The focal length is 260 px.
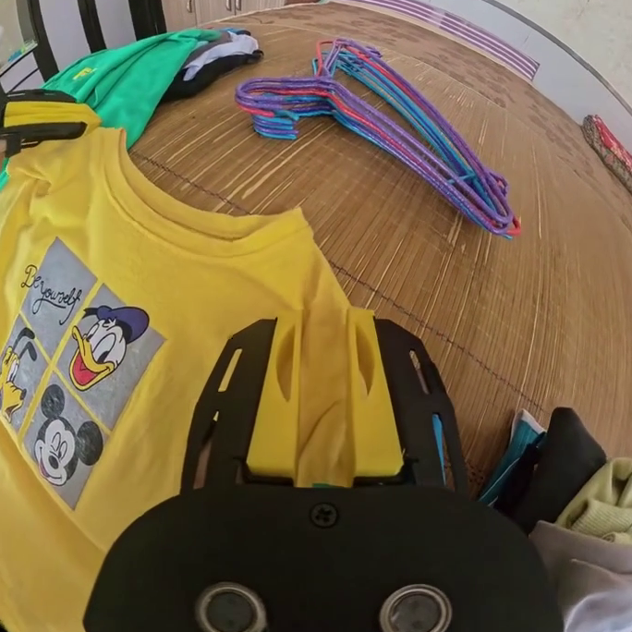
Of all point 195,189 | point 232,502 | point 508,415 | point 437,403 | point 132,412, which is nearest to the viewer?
point 232,502

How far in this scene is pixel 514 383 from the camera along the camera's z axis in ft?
0.681

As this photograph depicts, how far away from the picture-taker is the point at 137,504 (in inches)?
5.24

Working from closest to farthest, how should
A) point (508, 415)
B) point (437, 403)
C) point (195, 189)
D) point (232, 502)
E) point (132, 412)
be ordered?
1. point (232, 502)
2. point (437, 403)
3. point (132, 412)
4. point (508, 415)
5. point (195, 189)

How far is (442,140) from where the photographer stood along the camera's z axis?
0.265 m

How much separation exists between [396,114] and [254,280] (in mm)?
362

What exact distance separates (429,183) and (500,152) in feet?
0.840

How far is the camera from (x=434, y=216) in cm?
25.8

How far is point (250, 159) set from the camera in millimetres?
251

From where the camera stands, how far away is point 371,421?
70 millimetres

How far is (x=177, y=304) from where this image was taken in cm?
18.1

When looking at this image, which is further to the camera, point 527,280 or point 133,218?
point 527,280

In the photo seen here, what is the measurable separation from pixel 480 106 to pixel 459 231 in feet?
1.595

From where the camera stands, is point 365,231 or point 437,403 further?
point 365,231

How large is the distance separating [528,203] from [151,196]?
1.684 ft

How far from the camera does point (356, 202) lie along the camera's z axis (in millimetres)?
247

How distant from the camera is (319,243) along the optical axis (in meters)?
0.225

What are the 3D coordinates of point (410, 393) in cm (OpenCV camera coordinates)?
(3.0, 2.5, 7.7)

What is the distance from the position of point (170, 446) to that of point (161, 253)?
0.499 ft

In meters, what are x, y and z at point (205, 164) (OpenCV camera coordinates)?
(-0.123, -0.167, 0.242)

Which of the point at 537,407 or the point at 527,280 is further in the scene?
the point at 527,280

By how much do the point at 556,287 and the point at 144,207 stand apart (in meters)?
0.499

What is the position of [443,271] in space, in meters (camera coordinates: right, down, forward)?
(0.127, -0.045, 0.235)
